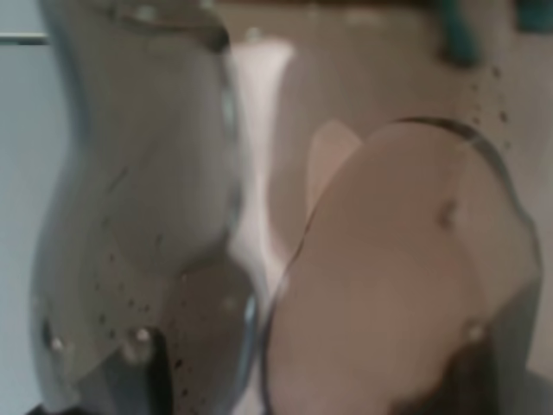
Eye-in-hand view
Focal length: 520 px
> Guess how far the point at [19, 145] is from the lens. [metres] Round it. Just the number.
0.35
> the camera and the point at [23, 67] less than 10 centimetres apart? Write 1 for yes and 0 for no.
0
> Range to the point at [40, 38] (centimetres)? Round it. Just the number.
35
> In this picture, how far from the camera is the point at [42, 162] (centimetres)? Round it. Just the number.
35
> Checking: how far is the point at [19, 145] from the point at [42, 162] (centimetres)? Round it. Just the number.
2
